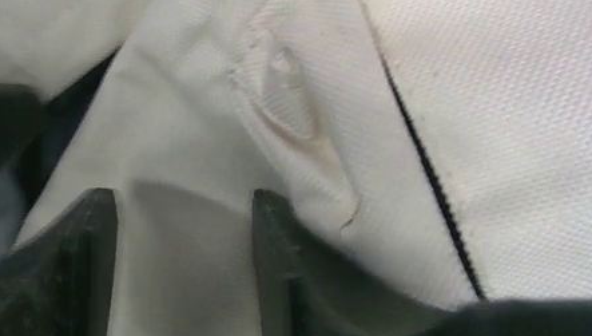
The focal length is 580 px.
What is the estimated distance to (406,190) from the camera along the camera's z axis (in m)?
0.120

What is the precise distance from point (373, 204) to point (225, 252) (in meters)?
0.048

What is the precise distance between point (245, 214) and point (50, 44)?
2.65 inches

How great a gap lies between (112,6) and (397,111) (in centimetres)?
7.6

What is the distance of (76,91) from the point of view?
151 mm

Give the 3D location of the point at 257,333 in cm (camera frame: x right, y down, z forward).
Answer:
(-1.1, 4.3, 15.5)

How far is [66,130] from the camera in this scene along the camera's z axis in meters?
0.153

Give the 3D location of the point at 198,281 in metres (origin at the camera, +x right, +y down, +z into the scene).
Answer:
(-0.026, 0.030, 0.155)

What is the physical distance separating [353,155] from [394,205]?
0.041 feet

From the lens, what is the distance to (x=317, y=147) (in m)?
0.125

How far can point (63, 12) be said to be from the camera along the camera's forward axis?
0.140m

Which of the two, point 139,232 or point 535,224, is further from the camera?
point 139,232

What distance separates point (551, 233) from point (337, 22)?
0.058 meters

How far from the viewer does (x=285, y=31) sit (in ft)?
0.396

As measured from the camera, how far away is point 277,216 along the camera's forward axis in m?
0.123

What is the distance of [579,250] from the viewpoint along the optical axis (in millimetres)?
122

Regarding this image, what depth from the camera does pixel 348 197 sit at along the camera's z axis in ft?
0.398

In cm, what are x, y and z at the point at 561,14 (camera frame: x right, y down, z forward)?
(4.9, -2.9, 11.5)

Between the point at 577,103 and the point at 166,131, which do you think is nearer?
the point at 577,103

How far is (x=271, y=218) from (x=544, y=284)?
5.5 cm

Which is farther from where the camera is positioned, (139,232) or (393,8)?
(139,232)
